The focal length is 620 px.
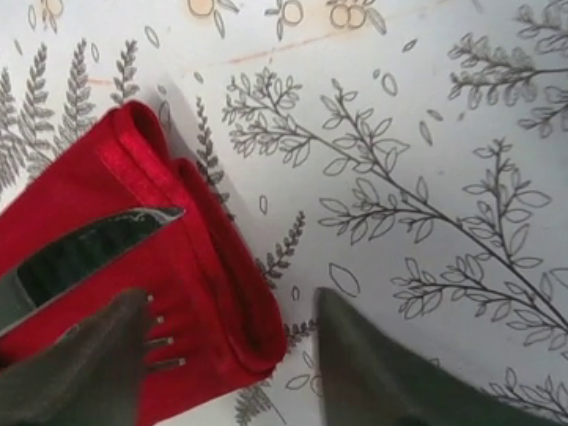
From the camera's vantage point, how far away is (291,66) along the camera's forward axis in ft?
0.52

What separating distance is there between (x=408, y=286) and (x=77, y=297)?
10.3 cm

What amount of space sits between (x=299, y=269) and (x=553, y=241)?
62 mm

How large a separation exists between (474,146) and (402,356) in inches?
2.30

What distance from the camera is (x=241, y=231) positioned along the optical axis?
17.4cm

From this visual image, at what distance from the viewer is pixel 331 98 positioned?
154 mm

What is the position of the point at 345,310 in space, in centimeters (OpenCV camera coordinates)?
(1.2, 2.0, 12.7)

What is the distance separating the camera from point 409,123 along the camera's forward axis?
14.6cm

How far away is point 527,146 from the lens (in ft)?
0.45

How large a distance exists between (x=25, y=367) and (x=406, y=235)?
0.09m

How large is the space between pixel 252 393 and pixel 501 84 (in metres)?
0.11

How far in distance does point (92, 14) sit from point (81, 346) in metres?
0.12

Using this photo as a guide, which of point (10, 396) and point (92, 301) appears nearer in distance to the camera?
point (10, 396)

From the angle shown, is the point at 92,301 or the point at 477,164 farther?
the point at 92,301

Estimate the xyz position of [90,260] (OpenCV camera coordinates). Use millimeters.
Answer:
(-59, 14, 184)

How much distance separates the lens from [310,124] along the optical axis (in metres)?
0.16

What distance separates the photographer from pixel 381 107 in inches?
5.86

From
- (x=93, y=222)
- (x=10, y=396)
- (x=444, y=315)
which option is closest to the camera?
(x=10, y=396)

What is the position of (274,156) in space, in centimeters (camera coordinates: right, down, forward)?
(-0.3, -1.5, 16.4)

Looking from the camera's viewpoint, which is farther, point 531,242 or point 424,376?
point 531,242

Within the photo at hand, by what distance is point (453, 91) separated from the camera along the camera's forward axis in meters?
0.14

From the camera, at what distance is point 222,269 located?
0.16 metres

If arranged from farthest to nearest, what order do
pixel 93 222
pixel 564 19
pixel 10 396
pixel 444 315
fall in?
pixel 93 222 > pixel 444 315 > pixel 564 19 > pixel 10 396
